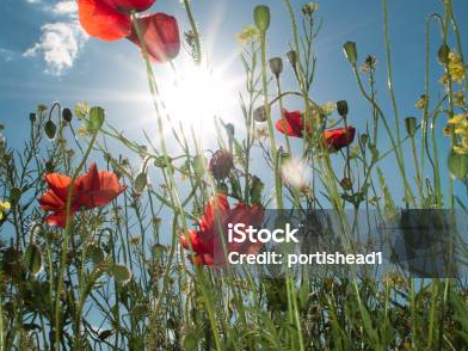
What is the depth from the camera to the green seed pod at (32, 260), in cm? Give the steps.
Edge pixels: (31, 243), (35, 277)
Physical size parallel to the image plane ≈ 2.6 cm
Size in the image = sqrt((35 - 31)^2 + (277 - 243)^2) = 34 px
Focal length ≈ 430 px
Distance from the camera = focal length * physical size / size in the image = 430 * 2.6 / 34 = 32.9 cm
